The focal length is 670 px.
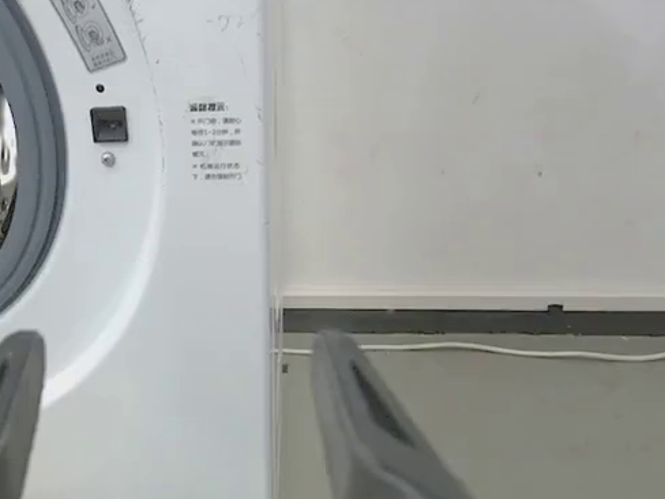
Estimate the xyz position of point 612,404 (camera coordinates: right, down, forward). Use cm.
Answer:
(35.0, 20.2, 95.6)

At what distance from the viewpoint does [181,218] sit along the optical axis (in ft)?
1.34

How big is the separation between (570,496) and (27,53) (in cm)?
72.2

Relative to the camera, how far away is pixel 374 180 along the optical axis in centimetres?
97.5

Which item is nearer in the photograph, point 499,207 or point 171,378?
point 171,378

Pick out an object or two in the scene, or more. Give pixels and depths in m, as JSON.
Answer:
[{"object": "machine", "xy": [162, 280], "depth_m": 0.427}]

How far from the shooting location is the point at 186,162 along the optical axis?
39.4cm

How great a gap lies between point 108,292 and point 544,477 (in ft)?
1.94

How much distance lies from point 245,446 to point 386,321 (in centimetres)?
59.2

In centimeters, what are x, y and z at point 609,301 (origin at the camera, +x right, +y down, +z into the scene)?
(37.8, 7.7, 106.1)

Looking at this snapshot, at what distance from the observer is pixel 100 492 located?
19.92 inches

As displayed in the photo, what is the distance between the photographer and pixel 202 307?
17.16 inches

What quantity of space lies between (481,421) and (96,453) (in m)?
0.56

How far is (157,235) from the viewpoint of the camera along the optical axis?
1.361 ft

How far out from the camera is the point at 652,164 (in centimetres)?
98.7

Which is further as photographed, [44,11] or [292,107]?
[292,107]

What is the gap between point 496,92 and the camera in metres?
0.94

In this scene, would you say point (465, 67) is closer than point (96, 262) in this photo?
No
